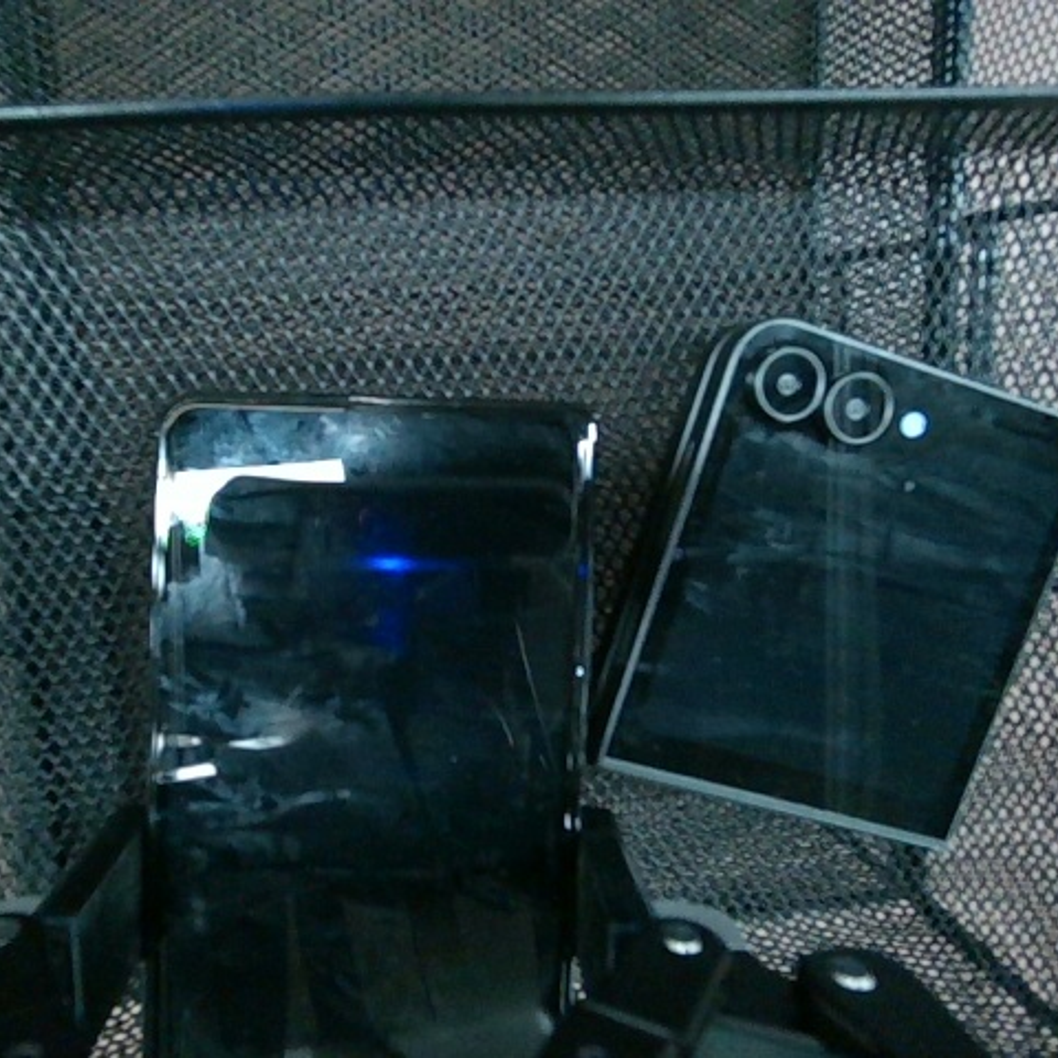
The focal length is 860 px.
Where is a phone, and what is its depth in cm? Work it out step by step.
Position in the image: (869, 512)
Endpoints: (766, 805), (916, 362)
Size in the image = √((916 − 766)² + (805 − 362)²) = 468 px
Real size ≈ 8.0 cm
Distance = focal length × real size ÷ size in the image = 860 × 8.0 ÷ 468 = 14.7 cm
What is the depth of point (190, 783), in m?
0.15
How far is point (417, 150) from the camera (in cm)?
13.1
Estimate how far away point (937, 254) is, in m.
0.21
